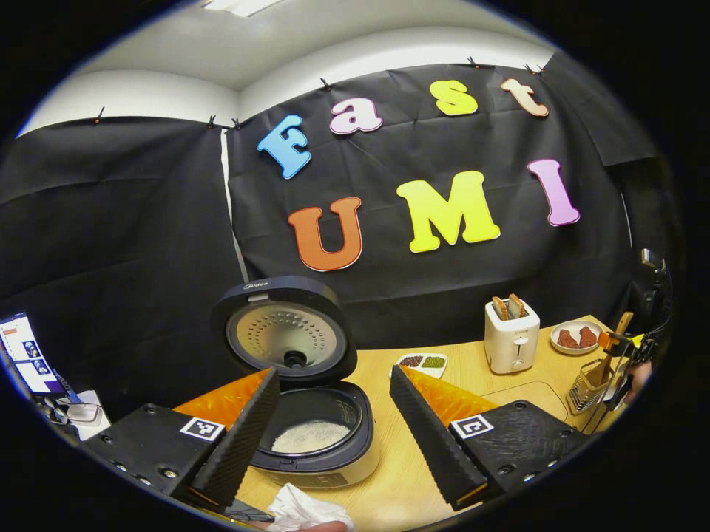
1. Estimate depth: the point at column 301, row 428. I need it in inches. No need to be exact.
Approx. 13 in
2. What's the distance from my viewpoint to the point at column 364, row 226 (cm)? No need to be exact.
Approx. 82 cm
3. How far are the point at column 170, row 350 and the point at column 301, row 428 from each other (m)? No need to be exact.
Approx. 0.67 m
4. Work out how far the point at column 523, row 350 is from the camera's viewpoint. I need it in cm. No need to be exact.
Approx. 38 cm
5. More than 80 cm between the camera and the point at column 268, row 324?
No
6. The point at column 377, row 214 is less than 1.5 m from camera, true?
Yes
